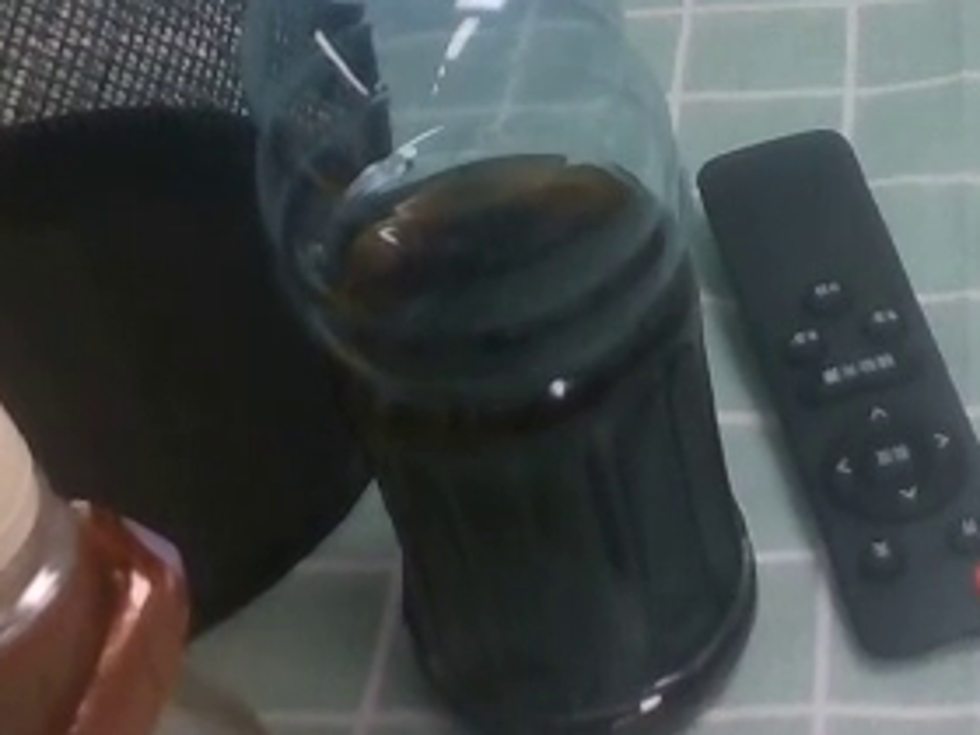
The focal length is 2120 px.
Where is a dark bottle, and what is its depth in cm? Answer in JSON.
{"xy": [470, 183], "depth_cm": 33.9}
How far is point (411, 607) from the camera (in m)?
0.439
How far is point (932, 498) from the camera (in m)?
0.469
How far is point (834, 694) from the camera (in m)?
0.450
